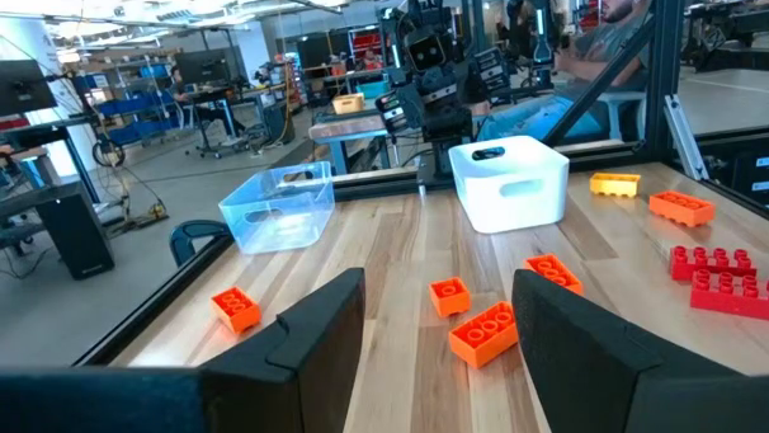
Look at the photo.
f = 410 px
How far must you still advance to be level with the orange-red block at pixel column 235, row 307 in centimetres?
about 28.7 centimeters
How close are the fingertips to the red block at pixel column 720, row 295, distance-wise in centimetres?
about 35.5 centimeters
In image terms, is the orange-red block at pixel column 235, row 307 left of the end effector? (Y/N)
Y
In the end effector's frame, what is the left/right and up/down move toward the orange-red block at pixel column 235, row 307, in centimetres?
left: 20.0 centimeters; down: 18.7 centimeters
